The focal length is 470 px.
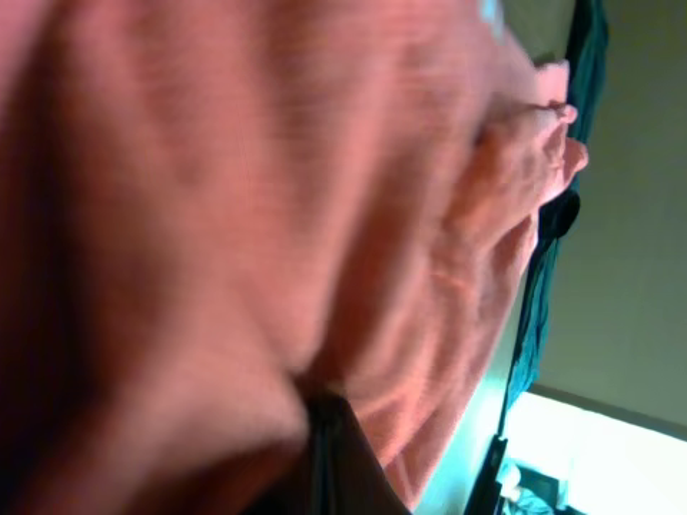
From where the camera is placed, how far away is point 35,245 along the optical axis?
6.1 centimetres

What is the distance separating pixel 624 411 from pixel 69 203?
3.410 ft

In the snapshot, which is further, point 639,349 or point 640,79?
point 639,349

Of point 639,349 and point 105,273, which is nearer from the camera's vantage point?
point 105,273

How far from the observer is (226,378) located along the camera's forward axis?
8.0cm

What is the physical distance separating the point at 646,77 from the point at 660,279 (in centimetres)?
34.1

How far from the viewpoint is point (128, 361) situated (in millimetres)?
67

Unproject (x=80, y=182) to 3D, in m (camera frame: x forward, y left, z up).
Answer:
(0.062, 0.036, 0.010)

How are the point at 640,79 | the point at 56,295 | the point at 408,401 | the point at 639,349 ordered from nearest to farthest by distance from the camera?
the point at 56,295 → the point at 408,401 → the point at 640,79 → the point at 639,349

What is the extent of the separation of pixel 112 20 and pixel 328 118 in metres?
0.048

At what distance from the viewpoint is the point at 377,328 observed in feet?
0.432

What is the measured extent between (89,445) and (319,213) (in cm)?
6.1

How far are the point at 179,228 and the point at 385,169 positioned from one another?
0.073 meters

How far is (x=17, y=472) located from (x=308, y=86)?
8.3cm

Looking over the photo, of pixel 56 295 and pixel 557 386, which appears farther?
pixel 557 386

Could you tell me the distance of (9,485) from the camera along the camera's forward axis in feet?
0.204

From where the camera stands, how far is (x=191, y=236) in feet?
0.241

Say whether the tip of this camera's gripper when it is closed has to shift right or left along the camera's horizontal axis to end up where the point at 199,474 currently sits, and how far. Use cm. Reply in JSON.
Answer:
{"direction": "left", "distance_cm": 2.0}

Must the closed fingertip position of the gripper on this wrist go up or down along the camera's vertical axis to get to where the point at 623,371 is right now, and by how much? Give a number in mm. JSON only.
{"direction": "down", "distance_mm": 178}

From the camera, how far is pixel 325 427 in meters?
0.078

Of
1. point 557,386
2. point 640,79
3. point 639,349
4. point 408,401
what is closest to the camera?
point 408,401

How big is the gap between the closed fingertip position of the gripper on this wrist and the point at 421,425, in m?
0.094

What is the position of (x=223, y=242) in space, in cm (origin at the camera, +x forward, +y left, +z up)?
(8.0, 2.1, 0.3)

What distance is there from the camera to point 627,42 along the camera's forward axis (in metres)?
0.771

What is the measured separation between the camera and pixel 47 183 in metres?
0.061

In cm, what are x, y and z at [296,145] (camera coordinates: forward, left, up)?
(9.5, 1.0, 2.3)

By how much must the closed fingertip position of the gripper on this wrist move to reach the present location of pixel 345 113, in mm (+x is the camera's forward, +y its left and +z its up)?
(10, -5, 66)
